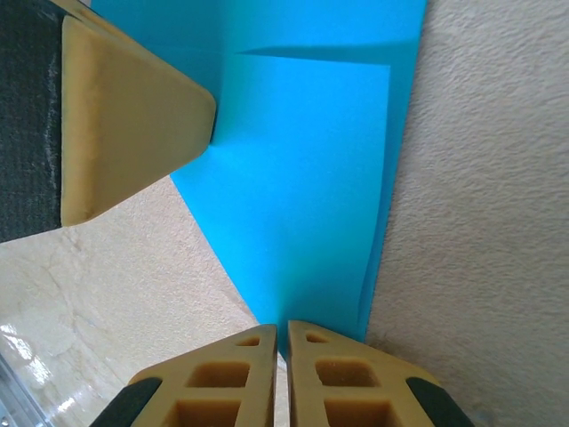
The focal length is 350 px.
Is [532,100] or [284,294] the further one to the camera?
[284,294]

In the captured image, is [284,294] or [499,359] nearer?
[499,359]

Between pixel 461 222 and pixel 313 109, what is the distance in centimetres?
3.6

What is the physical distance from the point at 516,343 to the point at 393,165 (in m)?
0.039

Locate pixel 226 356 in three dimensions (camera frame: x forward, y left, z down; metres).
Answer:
(0.073, 0.012, 0.030)

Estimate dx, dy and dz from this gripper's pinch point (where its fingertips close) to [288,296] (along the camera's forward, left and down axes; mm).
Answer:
(-4, -1, -12)

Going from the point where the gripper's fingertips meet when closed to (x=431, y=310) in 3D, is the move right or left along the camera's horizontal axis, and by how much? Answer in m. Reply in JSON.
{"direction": "right", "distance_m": 0.029}

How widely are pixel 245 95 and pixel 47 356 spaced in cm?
22.6

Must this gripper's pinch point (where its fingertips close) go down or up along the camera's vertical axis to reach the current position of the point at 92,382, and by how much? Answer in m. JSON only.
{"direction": "down", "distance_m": 0.057}

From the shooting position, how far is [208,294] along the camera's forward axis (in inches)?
4.32

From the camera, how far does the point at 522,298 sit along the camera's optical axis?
6.1 cm

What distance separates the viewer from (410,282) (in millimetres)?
71

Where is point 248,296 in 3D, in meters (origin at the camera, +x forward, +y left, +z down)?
(0.098, 0.010, 0.024)

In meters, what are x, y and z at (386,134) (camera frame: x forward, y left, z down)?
(0.066, -0.020, -0.014)

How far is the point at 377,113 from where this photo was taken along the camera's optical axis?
6.6 cm

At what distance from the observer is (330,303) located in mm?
83

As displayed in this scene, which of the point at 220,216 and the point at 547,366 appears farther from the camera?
the point at 220,216

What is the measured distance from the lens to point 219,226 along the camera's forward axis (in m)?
0.098

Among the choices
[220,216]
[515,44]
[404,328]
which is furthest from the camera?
[220,216]

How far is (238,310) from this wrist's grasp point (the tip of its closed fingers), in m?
0.018

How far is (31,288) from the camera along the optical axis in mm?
201

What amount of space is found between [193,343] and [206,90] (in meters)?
0.085

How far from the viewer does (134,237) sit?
125 millimetres

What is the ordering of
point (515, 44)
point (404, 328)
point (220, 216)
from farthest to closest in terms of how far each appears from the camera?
point (220, 216), point (404, 328), point (515, 44)

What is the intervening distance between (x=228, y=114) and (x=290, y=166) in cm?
2.1

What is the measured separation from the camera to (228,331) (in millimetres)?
109

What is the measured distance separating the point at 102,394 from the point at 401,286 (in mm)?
179
